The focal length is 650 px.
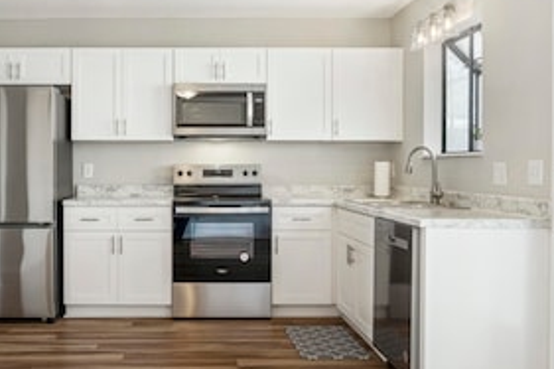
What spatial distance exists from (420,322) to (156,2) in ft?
9.97

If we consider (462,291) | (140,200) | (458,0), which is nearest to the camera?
(462,291)

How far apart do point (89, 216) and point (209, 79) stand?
4.71ft

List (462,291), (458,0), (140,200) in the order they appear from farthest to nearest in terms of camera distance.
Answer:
(140,200) → (458,0) → (462,291)

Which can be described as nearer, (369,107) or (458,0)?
(458,0)

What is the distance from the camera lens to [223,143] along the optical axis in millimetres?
5506

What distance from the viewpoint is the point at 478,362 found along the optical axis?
10.8ft

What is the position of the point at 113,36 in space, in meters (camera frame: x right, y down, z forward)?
(-1.38, -1.25, 5.34)

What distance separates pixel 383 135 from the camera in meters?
5.42

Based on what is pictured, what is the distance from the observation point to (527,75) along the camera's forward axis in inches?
136

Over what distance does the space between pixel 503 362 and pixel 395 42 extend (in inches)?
118

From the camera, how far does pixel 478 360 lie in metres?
3.31

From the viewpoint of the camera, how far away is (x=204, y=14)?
209 inches

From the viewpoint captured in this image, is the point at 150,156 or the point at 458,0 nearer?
the point at 458,0

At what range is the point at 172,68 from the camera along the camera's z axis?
512cm

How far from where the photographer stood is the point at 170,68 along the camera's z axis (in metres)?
5.12

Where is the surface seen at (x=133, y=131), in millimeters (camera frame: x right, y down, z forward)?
(-1158, -426, 5103)

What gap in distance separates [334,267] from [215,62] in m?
1.85

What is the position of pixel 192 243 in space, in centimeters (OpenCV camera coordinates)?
(-66, 45, 495)

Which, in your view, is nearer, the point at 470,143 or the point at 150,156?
the point at 470,143

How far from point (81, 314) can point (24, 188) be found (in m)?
1.10

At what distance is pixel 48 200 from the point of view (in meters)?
4.63

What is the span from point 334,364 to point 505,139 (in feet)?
5.16
